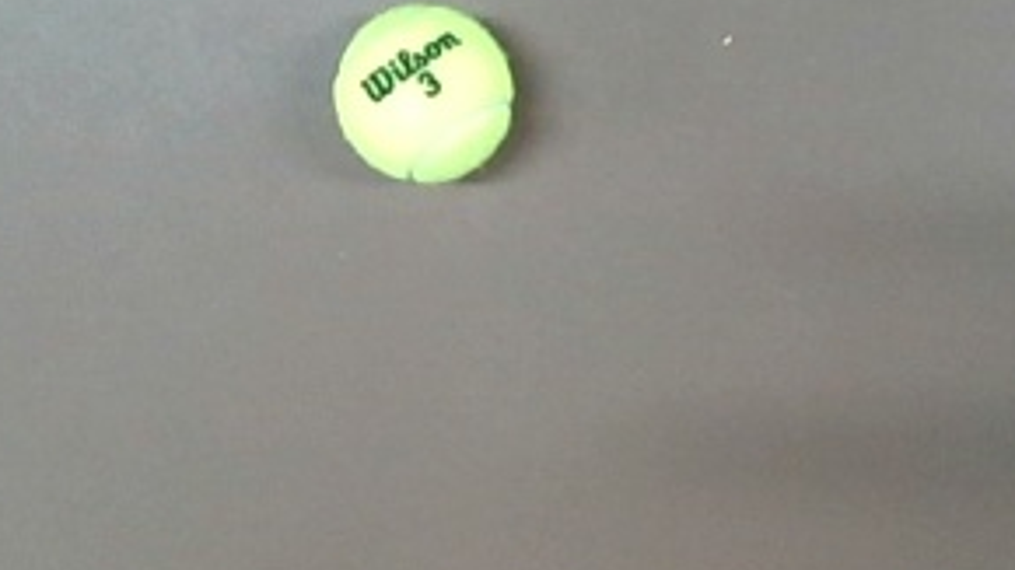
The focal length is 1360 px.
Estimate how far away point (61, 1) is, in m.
0.56
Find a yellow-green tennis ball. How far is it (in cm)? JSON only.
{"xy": [428, 92], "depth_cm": 49.9}
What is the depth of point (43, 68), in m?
0.56
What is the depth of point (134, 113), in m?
0.57
